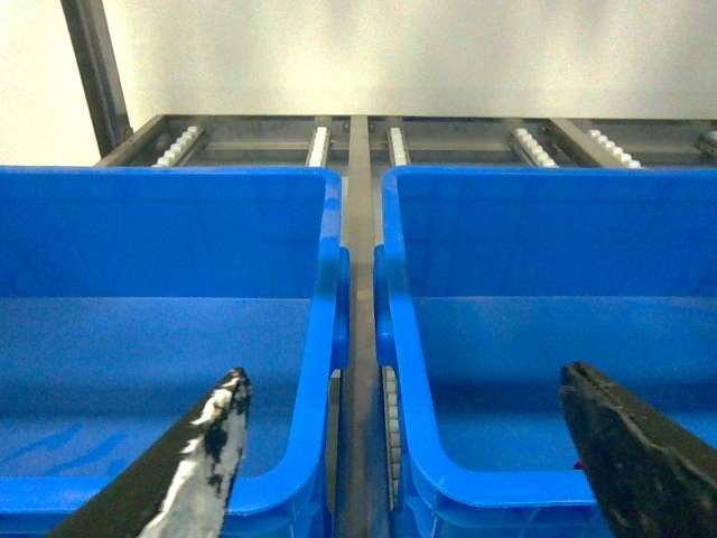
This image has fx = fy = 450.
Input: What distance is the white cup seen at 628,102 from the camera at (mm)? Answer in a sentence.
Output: This image doesn't seem to have a white cup in it.
Input: Locate a blue box with one point.
Output: 504,489
